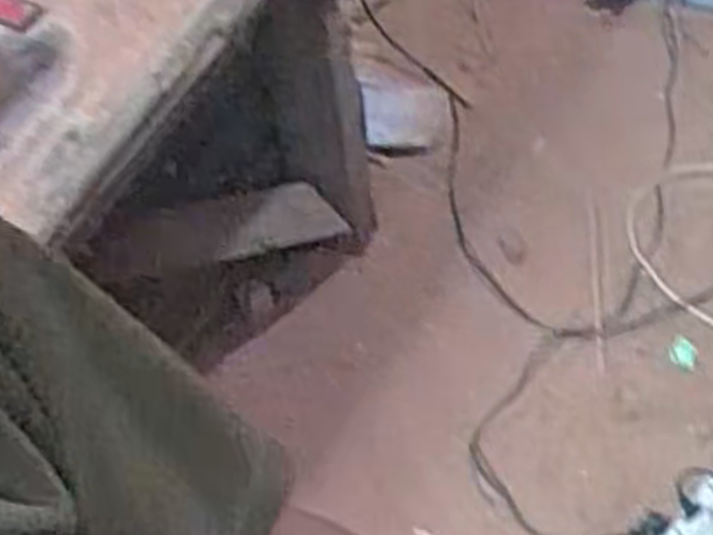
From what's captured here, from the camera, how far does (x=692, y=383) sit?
5.463ft

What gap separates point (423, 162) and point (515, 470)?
64.6 centimetres

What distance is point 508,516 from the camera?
1.568m

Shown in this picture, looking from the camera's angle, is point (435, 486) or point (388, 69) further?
point (388, 69)

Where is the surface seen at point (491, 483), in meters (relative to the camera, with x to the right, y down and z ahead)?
(0.196, 0.314, 1.607)

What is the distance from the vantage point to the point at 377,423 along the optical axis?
1694mm

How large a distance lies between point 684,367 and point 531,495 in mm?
332

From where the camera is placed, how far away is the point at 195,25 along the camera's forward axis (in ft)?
4.496

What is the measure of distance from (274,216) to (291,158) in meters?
0.095

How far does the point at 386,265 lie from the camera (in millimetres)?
1865

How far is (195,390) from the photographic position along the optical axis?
36.9 cm

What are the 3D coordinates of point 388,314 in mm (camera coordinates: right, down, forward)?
(52, 77, 1807)

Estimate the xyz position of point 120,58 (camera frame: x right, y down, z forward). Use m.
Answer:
(-0.268, -0.240, 1.347)

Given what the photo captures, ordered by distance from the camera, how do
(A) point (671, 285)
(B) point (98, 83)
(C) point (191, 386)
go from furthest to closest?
1. (A) point (671, 285)
2. (B) point (98, 83)
3. (C) point (191, 386)

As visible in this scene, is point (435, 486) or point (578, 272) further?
point (578, 272)

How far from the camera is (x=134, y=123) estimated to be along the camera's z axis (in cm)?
135.5

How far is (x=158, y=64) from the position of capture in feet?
4.221

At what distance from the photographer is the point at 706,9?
2252 millimetres

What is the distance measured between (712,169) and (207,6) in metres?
1.009

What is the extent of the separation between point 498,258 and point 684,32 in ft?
2.274

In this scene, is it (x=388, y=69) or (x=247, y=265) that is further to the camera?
(x=388, y=69)

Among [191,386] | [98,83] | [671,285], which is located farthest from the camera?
[671,285]

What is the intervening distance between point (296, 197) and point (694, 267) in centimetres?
66.5
